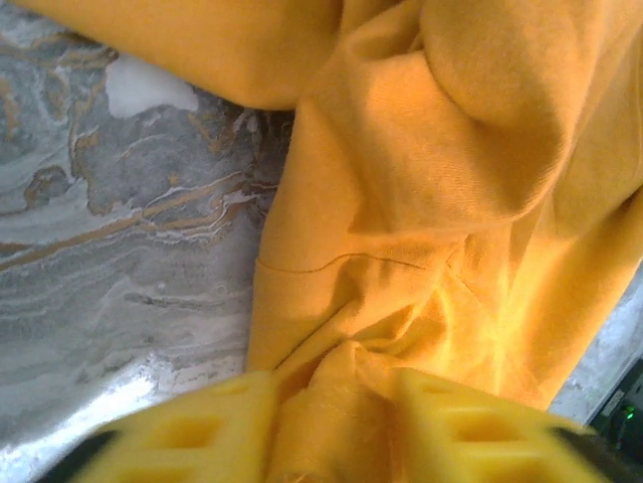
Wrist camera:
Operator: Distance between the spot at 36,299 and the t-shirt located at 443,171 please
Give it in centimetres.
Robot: Straight line: 9.6 centimetres.
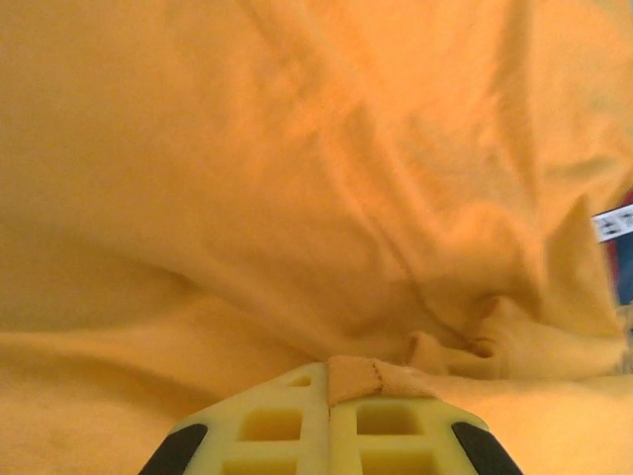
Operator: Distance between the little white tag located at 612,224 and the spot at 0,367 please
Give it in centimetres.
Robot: Straight line: 32.7 centimetres.
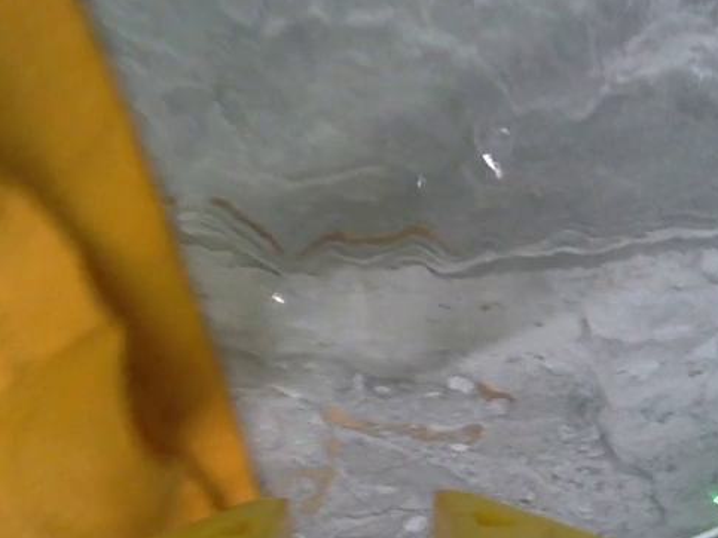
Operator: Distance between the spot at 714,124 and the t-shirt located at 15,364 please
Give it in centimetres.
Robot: Straight line: 12.0 centimetres.
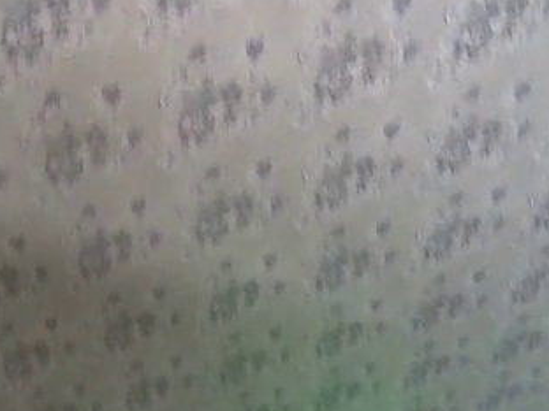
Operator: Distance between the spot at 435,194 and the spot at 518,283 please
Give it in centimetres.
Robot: Straight line: 14.8 centimetres.
